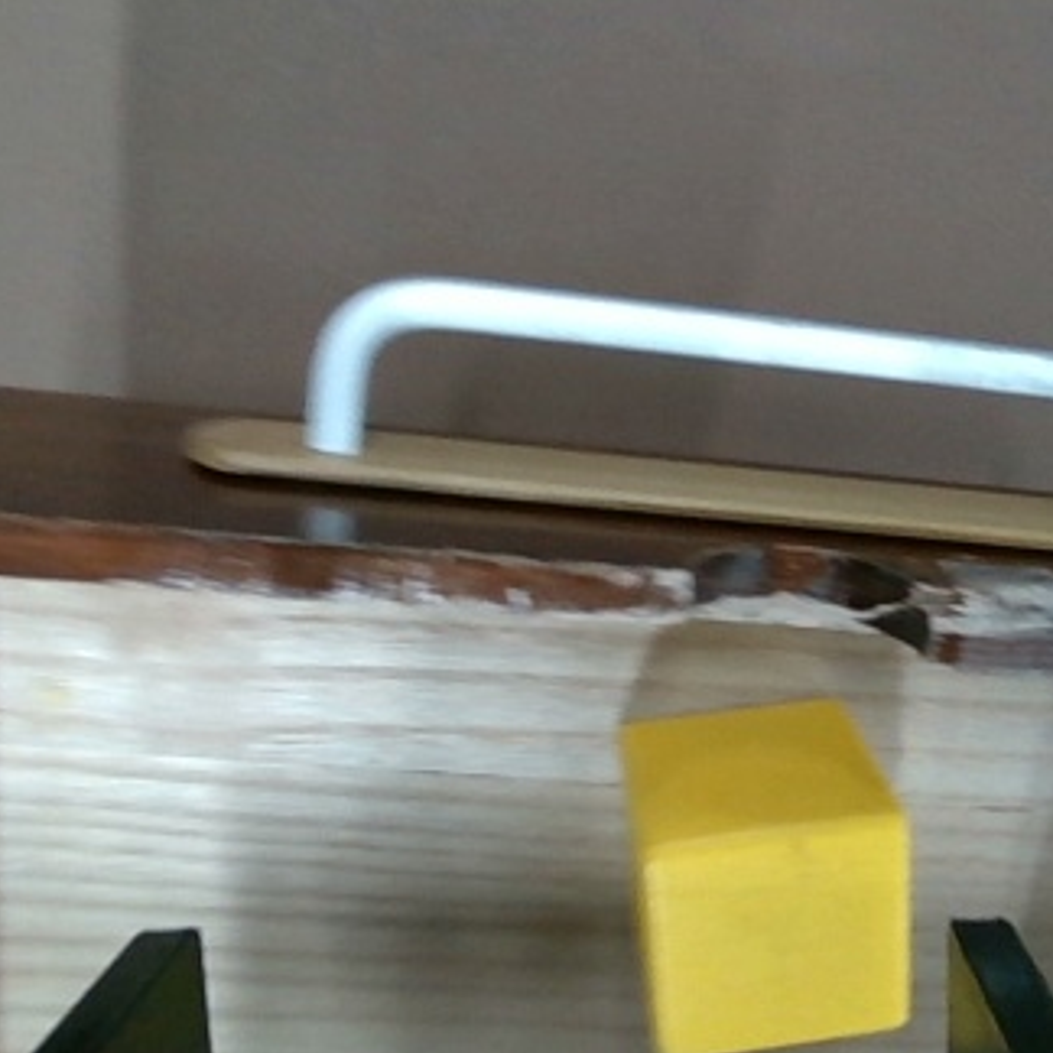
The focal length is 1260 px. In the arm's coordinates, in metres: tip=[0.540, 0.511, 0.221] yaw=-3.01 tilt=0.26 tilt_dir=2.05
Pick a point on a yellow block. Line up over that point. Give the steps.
Yellow block: at (762, 872)
Going straight down, the gripper lands at: (551, 429)
Gap right in the image ~ 0.033 m
Gap up in the image ~ -0.031 m
Image right, in the arm's axes = (cos(yaw), sin(yaw)) = (cos(-3.01), sin(-3.01)) = (-0.991, -0.131)
Image up, in the arm's axes = (-sin(yaw), cos(yaw)) = (0.131, -0.991)
Move = gap right * image right + gap up * image up = 0.033 * (-0.991, -0.131) + (-0.031) * (0.131, -0.991) = (-0.037, 0.026) m
New position = tip + move = (0.540, 0.511) + (-0.037, 0.026) = (0.503, 0.537) m
Length of the move = sqrt((-0.037)**2 + 0.026**2) = 0.045 m
Lined up before moving (within 0.02 m)? 0.045 >= 0.02, so no
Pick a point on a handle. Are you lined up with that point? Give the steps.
Handle: at (752, 352)
Going straight down, the gripper lands at: (551, 429)
Gap right in the image ~ 0.033 m
Gap up in the image ~ 0.059 m
Image right, in the arm's axes = (cos(yaw), sin(yaw)) = (cos(-3.01), sin(-3.01)) = (-0.991, -0.131)
Image up, in the arm's axes = (-sin(yaw), cos(yaw)) = (0.131, -0.991)
Move = gap right * image right + gap up * image up = 0.033 * (-0.991, -0.131) + 0.059 * (0.131, -0.991) = (-0.025, -0.063) m
New position = tip + move = (0.540, 0.511) + (-0.025, -0.063) = (0.515, 0.448) m
Length of the move = sqrt((-0.025)**2 + (-0.063)**2) = 0.068 m
Lined up (within 0.02 m)? 0.068 >= 0.02, so no
